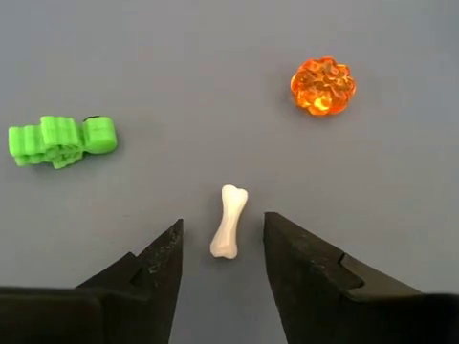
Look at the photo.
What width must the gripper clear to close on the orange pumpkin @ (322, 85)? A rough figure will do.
Approx. 2 centimeters

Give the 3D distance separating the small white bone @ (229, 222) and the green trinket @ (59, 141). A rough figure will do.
Approx. 6 centimeters

